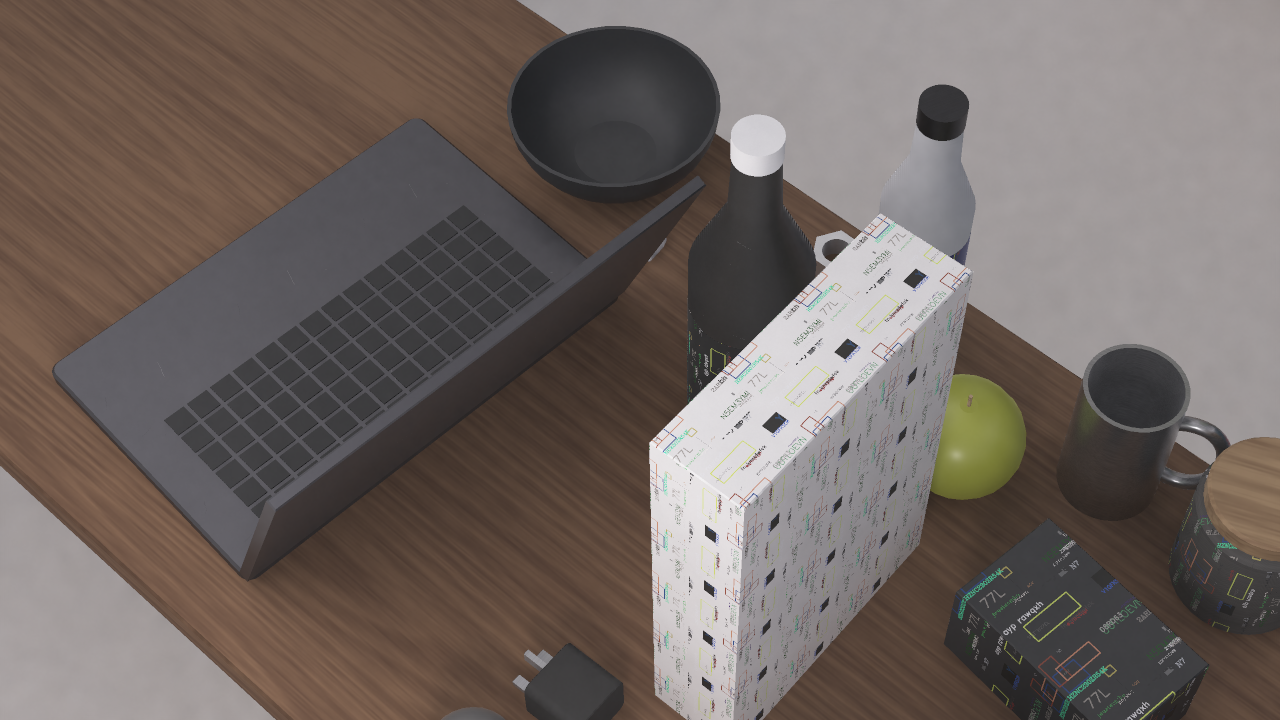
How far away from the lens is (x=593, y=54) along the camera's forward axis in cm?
150.4

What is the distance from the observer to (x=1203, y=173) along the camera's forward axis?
2.501m

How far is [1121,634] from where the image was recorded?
1.193 meters

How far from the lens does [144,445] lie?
1.346 metres

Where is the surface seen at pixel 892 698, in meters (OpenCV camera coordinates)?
(0.155, 0.208, 1.248)

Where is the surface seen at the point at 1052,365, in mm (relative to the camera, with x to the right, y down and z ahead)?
(281, 4, 1385)

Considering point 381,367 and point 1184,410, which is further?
point 381,367

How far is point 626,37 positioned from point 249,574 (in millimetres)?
493

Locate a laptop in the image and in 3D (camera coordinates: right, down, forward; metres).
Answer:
(342, 340), at (-0.203, -0.013, 1.390)

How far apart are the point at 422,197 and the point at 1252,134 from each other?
1.423 metres

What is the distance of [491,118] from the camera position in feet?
4.982

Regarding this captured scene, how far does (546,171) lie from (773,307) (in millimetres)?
292

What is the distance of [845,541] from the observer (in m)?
1.164

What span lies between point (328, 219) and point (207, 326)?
4.70 inches

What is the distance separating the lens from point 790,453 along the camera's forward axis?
100.5cm

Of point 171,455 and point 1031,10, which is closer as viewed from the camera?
point 171,455

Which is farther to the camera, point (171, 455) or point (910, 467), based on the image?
point (171, 455)

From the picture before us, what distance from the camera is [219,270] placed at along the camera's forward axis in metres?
1.427

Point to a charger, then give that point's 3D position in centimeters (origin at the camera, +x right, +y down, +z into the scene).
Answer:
[570, 687], at (-4.2, 19.6, 121.8)
